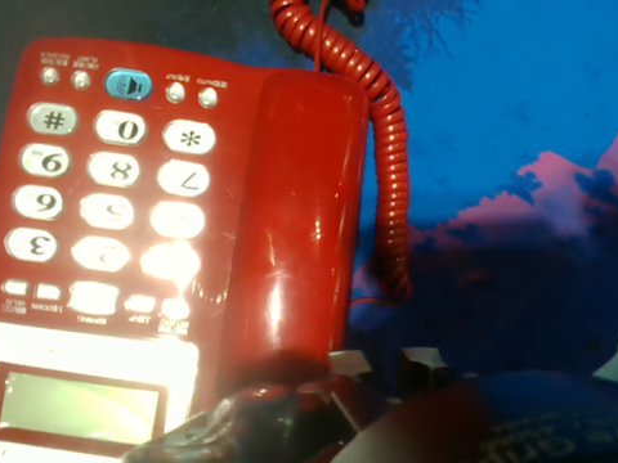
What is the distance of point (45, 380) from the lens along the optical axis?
24.4 cm

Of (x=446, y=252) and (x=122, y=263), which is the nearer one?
(x=122, y=263)

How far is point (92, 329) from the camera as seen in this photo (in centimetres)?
24.5

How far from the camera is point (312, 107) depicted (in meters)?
0.25

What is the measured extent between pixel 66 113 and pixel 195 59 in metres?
0.06

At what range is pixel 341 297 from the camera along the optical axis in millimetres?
247

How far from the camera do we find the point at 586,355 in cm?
30.0

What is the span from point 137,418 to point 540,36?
0.25 metres

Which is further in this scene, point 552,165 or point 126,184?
point 552,165

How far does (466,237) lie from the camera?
0.29m

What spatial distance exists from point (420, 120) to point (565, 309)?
0.12m

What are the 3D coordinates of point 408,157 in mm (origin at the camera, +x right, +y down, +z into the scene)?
(49, -36, 288)

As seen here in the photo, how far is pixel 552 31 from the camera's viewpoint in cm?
28.1

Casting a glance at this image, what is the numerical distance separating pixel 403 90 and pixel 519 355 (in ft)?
0.47

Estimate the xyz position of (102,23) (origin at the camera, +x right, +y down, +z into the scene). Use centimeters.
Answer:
(-10.0, -10.1, 27.9)

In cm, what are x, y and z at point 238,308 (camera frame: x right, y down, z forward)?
(-3.0, 3.2, 24.4)

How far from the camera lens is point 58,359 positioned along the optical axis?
244mm

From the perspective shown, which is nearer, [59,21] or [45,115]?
[45,115]

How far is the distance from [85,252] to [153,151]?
0.173 ft

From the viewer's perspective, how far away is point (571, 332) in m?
0.30
